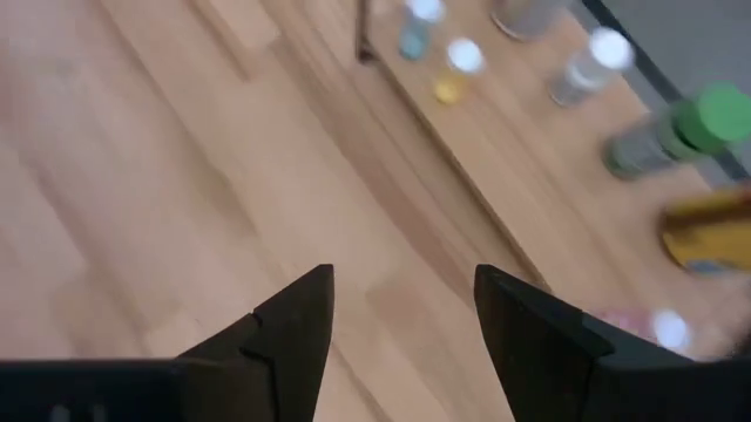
What's the distance from the claw tips to the white bottle @ (x=603, y=60)? Use centimeters.
=> Approx. 29.8 cm.
Measure how far the white cap @ (x=465, y=54) is from the gripper's fingertips. Use centimeters.
=> Approx. 24.5 cm.
distance left right from fingers to the green-capped bottle @ (x=705, y=123)? Use centimeters.
=> 22.7 cm right.
Checking: how far is the green-capped bottle @ (x=705, y=123) from my camera right now? Use centimeters.
=> Approx. 26.7 cm.
